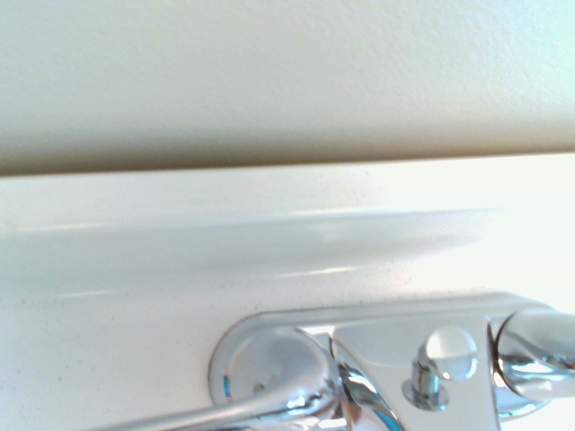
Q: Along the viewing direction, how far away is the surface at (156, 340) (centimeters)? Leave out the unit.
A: 20.6
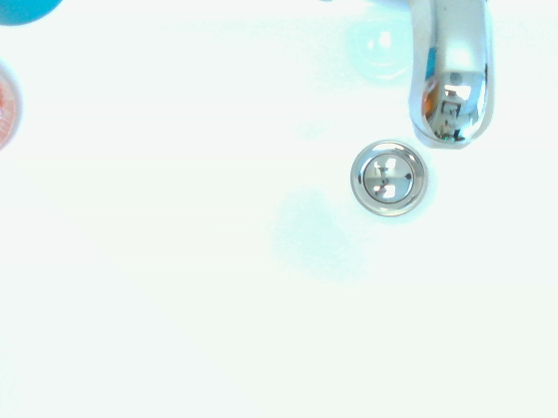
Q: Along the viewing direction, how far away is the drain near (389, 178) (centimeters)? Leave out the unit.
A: 49.7
